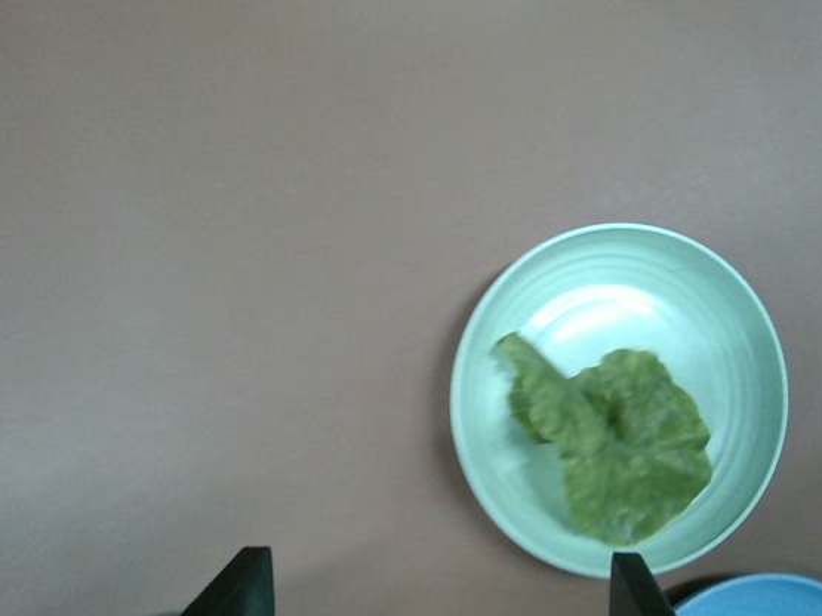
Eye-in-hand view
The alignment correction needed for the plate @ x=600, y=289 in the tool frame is 8.2 centimeters to the right and 8.9 centimeters up.
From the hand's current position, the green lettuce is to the right.
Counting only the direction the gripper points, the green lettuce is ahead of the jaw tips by 16.8 centimeters.
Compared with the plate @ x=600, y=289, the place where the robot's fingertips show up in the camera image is lower.
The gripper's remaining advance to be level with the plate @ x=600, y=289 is 18.2 centimeters.
